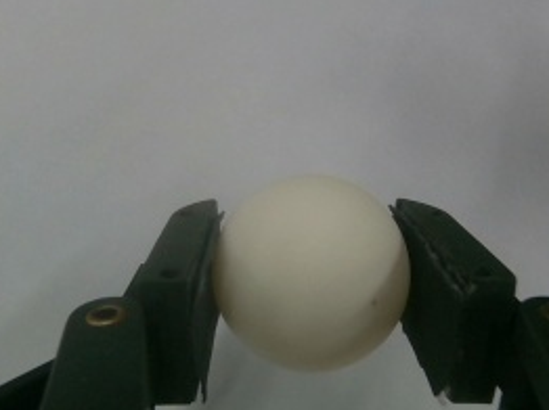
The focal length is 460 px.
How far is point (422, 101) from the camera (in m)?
0.219
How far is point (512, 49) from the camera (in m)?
0.256
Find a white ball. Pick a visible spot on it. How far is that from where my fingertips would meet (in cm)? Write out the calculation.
Where the fingertips would meet: pixel (300, 239), depth ≈ 11.4 cm
White ball: pixel (313, 264), depth ≈ 7.1 cm
Forward = object depth − fingertip depth = 7.1 − 11.4 = -4.3 cm
Right of the fingertips ≈ -0.2 cm
Down from the fingertips ≈ 0.1 cm
Total distance = √(forward² + right² + down²) = √((-4.3)² + (-0.2)² + 0.1²) = 4.3 cm
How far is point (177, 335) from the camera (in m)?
0.067
